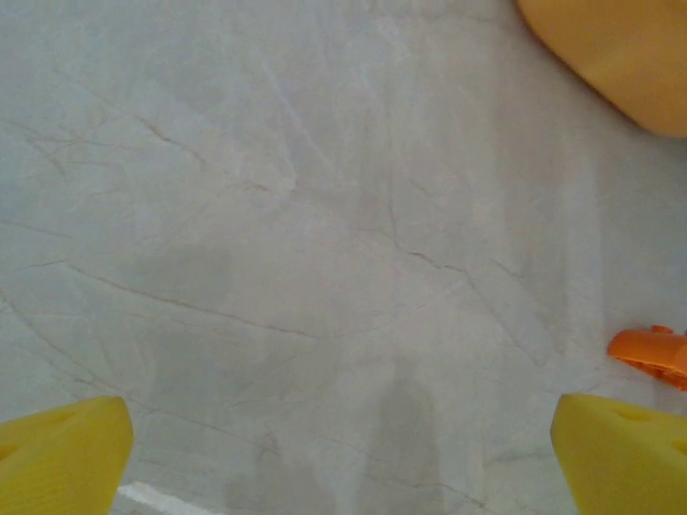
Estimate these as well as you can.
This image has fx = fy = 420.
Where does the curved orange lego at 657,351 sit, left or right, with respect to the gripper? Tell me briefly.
Right, no doubt.

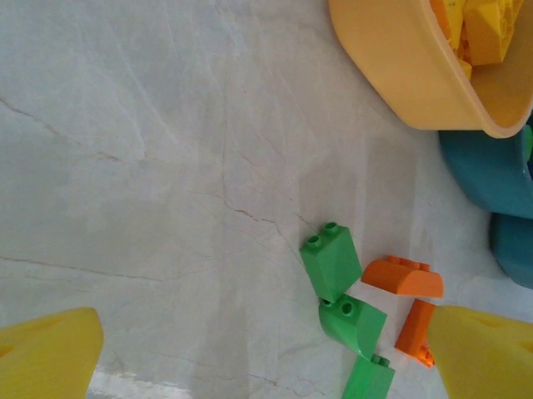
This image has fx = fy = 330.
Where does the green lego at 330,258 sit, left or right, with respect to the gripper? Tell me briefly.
Right, no doubt.

